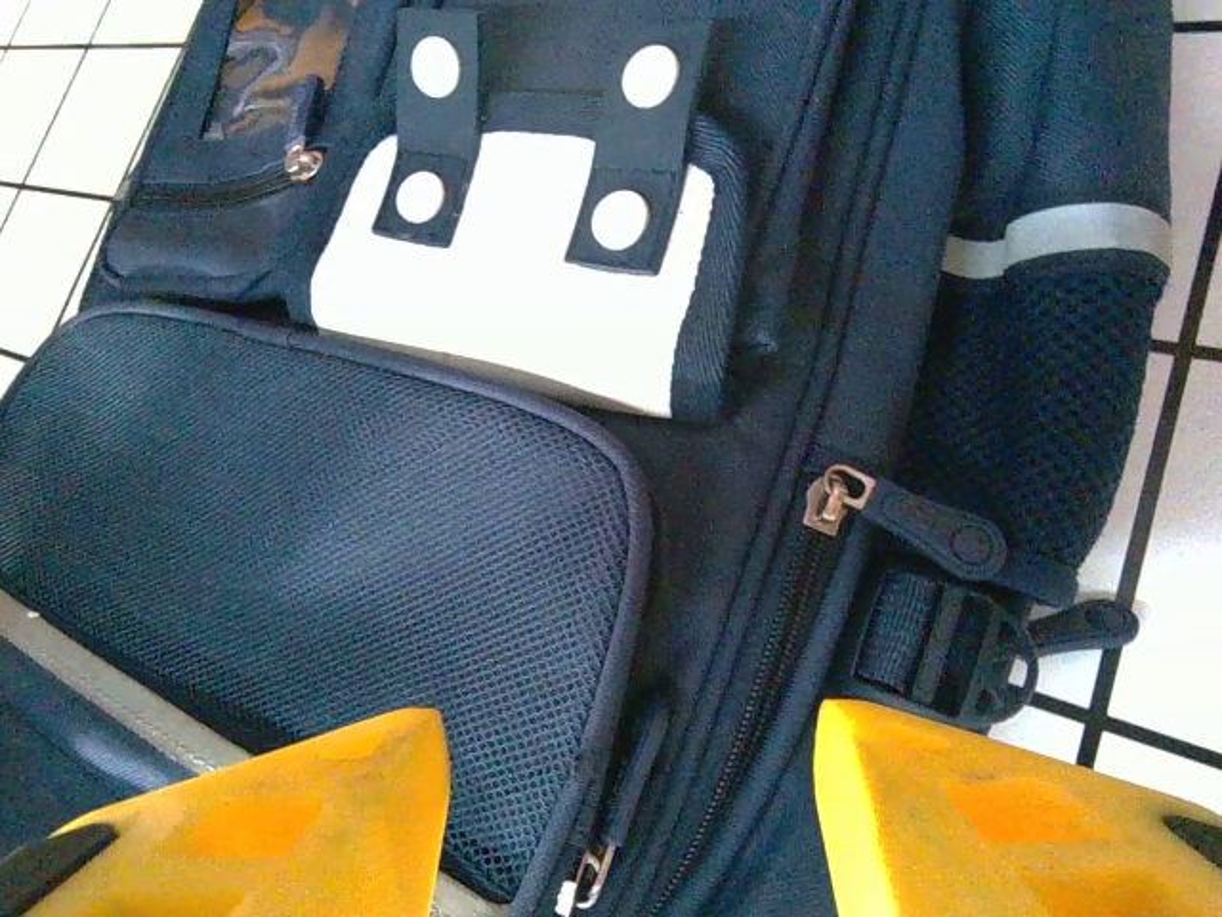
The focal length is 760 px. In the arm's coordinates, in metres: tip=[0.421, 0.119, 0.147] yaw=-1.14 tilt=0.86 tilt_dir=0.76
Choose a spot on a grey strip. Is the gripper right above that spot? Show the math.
Grey strip: at (1079, 228)
Spot straight below the gripper: (767, 737)
Gap right in the image ≈ 0.085 m
Gap up in the image ≈ 0.113 m
Image right, in the arm's axes = (cos(yaw), sin(yaw)) = (cos(-1.14), sin(-1.14)) = (0.418, -0.909)
Image up, in the arm's axes = (-sin(yaw), cos(yaw)) = (0.909, 0.418)
Move = gap right × image right + gap up × image up = 0.085 × (0.418, -0.909) + 0.113 × (0.909, 0.418) = (0.138, -0.030) m
Goal = tip + move = (0.421, 0.119) + (0.138, -0.030) = (0.559, 0.089) m
Distance to move = √(0.138² + (-0.030)²) = 0.141 m
Lined up (within 0.02 m)? 0.141 ≥ 0.02, so no
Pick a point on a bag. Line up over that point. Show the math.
Bag: at (871, 415)
Spot straight below the gripper: (767, 737)
Gap right in the image ≈ 0.033 m
Gap up in the image ≈ 0.069 m
Image right, in the arm's axes = (cos(yaw), sin(yaw)) = (cos(-1.14), sin(-1.14)) = (0.418, -0.909)
Image up, in the arm's axes = (-sin(yaw), cos(yaw)) = (0.909, 0.418)
Move = gap right × image right + gap up × image up = 0.033 × (0.418, -0.909) + 0.069 × (0.909, 0.418) = (0.077, -0.001) m
Goal = tip + move = (0.421, 0.119) + (0.077, -0.001) = (0.498, 0.118) m
Distance to move = √(0.077² + (-0.001)²) = 0.077 m
Already lined up (within 0.02 m)? 0.077 ≥ 0.02, so no
